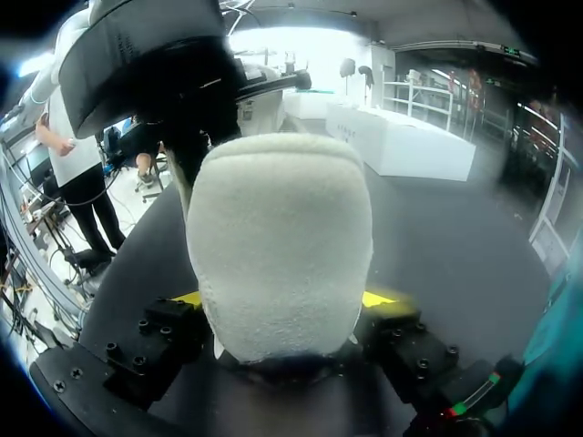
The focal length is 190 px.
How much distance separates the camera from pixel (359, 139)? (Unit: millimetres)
364
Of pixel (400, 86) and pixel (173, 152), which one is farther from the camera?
pixel (400, 86)
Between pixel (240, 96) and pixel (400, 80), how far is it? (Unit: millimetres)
5415
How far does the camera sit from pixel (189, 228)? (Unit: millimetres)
61
